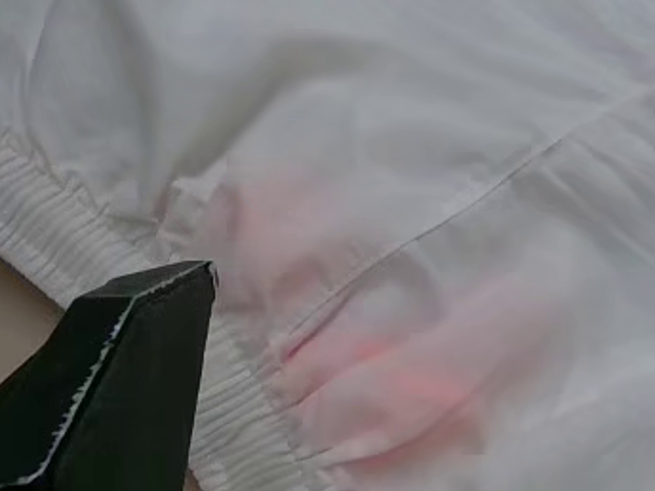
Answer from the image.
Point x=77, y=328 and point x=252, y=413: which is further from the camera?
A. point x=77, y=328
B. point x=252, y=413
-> B
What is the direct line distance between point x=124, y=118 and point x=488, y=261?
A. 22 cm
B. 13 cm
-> B
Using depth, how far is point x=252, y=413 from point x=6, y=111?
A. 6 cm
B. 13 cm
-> B
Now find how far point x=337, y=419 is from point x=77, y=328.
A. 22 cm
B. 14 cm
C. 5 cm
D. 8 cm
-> B
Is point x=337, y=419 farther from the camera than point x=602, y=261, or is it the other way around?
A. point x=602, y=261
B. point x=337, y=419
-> A
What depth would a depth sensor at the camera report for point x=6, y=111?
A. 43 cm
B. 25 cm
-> B
